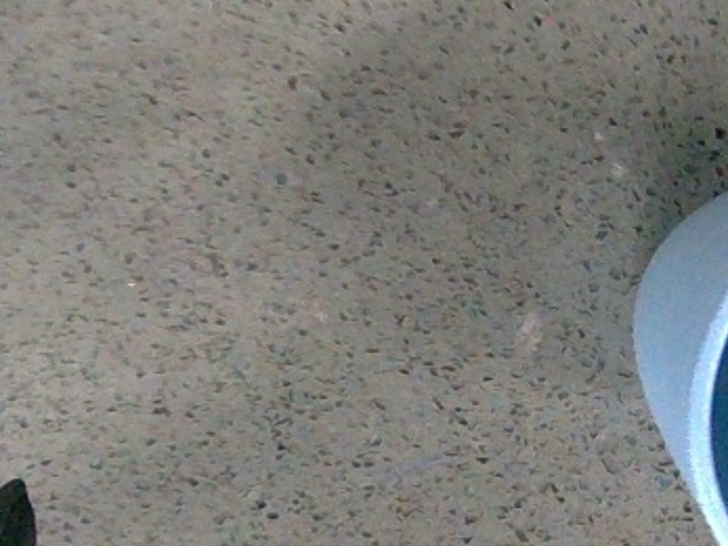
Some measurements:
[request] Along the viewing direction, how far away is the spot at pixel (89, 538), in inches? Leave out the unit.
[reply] 9.6
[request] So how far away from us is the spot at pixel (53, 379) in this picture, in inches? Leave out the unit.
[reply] 9.5
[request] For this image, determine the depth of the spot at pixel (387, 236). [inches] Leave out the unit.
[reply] 9.0
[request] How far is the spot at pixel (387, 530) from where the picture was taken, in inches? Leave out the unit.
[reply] 9.2
